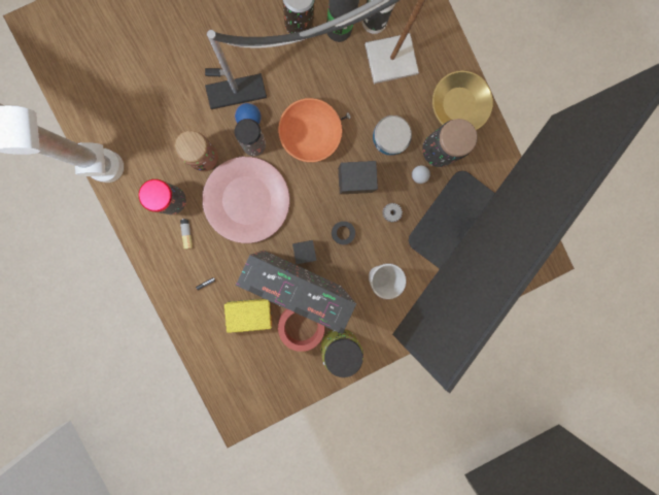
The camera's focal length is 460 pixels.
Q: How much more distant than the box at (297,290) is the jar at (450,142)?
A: about 0.17 m
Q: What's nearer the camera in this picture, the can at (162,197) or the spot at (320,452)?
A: the can at (162,197)
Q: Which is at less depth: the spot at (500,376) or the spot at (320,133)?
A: the spot at (320,133)
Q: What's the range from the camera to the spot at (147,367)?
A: about 1.85 m
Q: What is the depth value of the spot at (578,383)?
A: about 1.97 m
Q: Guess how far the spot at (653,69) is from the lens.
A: about 0.70 m
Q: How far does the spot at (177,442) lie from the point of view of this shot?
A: about 1.87 m
